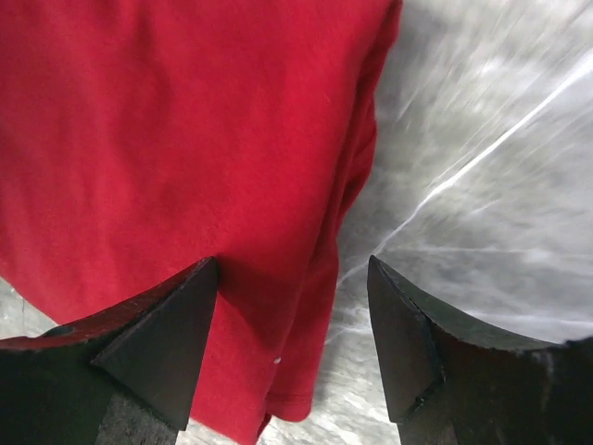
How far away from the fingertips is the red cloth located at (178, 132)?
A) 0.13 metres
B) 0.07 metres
B
